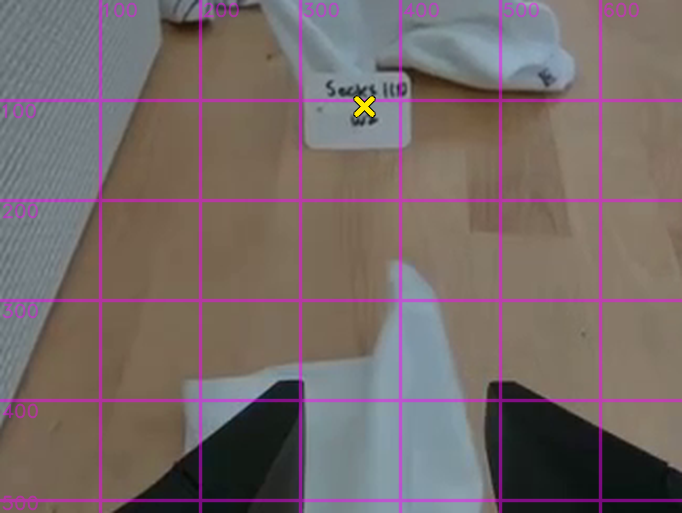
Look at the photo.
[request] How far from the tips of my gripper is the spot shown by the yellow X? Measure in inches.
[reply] 9.0 in
